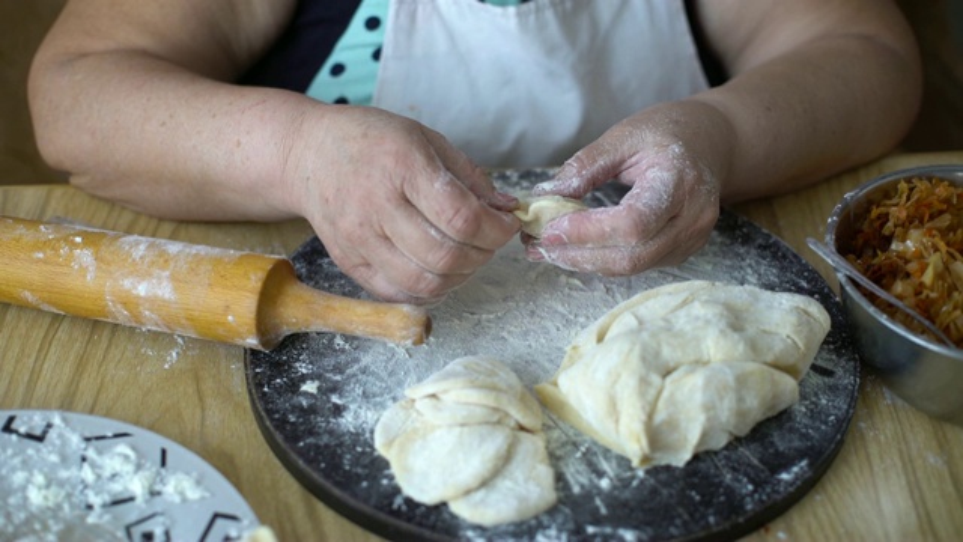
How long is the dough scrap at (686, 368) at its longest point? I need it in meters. I'd say 0.190 m.
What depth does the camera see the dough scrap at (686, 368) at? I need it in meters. Somewhere near 0.992 m.
